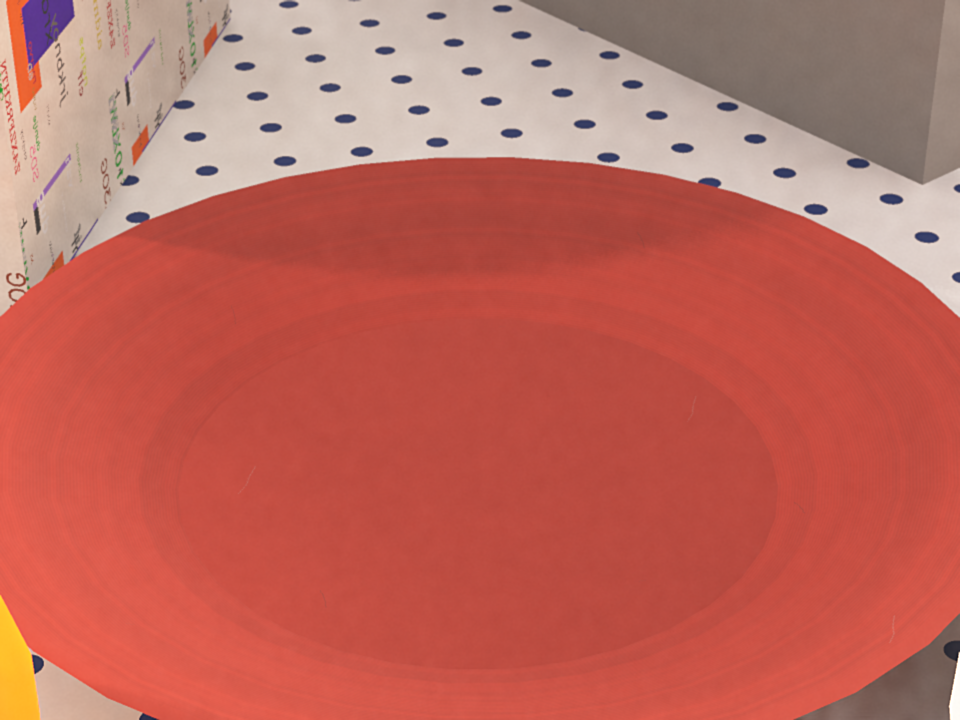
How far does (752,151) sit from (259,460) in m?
0.165

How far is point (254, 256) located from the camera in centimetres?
41.6

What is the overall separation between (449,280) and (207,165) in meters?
0.087

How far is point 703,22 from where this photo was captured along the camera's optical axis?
0.508m

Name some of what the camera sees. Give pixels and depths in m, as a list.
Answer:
- plate (479,452): 0.375 m

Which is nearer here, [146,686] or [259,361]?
[146,686]

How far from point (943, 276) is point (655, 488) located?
0.342 feet

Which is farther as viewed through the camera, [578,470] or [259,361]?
[259,361]

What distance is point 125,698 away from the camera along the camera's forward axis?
29.7 centimetres

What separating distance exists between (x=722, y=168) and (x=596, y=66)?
0.203ft

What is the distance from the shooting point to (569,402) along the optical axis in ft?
1.276

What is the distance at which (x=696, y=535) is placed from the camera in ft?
1.163

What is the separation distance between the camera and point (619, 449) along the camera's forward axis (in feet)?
1.234

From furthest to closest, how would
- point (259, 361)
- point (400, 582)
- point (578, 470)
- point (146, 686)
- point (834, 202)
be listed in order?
1. point (834, 202)
2. point (259, 361)
3. point (578, 470)
4. point (400, 582)
5. point (146, 686)

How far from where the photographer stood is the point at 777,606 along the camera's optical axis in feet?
1.084

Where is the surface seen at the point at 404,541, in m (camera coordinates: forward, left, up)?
(0.353, 0.013, -0.031)

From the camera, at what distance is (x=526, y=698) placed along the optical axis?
311 mm

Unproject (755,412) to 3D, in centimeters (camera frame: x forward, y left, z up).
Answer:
(38.5, -5.1, -1.0)
